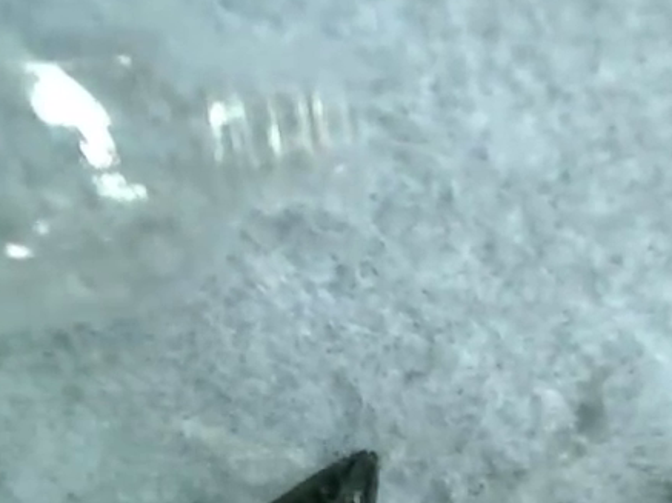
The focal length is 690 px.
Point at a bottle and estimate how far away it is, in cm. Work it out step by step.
Position in the image: (89, 177)
Opposite edges: (139, 53), (139, 302)
Size in pixels = 302 − 53 = 249 px
Real size ≈ 3.6 cm
Distance = focal length × real size / size in pixels = 690 × 3.6 / 249 = 10.0 cm
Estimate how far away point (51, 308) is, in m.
0.11
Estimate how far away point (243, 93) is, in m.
0.10
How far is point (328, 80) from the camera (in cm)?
9.6
